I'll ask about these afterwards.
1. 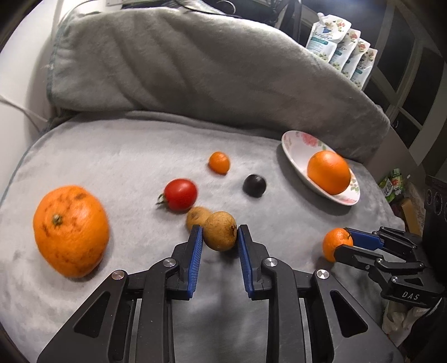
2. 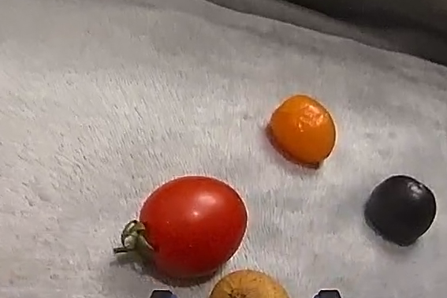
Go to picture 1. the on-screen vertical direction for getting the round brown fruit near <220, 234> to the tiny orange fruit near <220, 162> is up
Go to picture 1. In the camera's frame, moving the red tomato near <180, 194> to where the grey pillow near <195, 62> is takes 0 centimetres to the right, 18 centimetres up and 4 centimetres forward.
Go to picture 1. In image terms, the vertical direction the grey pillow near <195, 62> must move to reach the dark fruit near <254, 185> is down.
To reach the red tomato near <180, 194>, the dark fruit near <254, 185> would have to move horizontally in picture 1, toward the left.
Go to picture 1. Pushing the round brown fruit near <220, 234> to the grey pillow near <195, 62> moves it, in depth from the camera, farther
